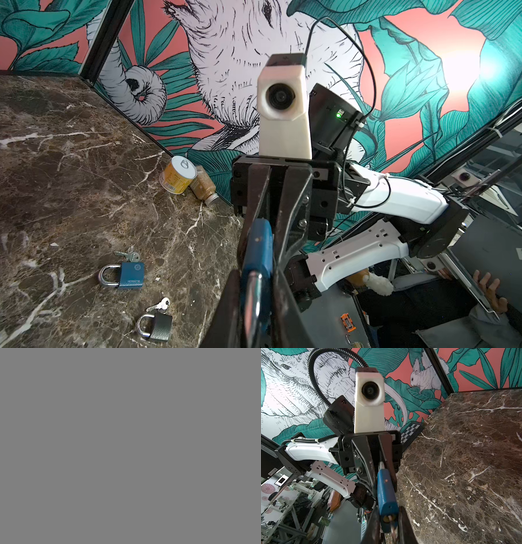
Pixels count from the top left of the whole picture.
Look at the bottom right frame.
Left/right offset of the key near (x=391, y=526) with respect to the end effector?
=> 3 millimetres right
